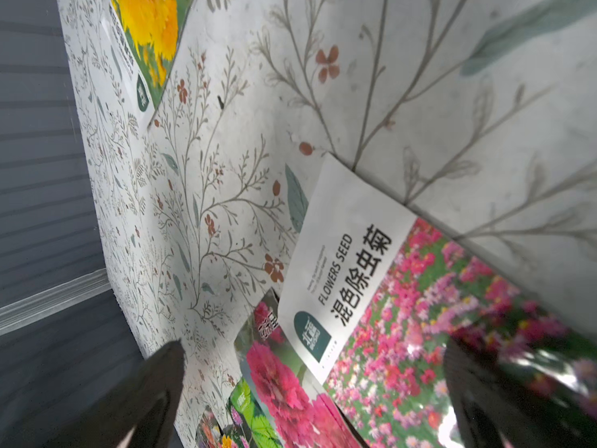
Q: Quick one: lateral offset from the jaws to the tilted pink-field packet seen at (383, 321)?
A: 2.6 centimeters right
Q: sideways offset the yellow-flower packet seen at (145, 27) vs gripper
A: 12.7 centimeters left
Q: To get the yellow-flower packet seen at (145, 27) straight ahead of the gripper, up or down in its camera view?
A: Up
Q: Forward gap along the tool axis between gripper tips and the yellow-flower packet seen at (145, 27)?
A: Approximately 16.3 centimeters
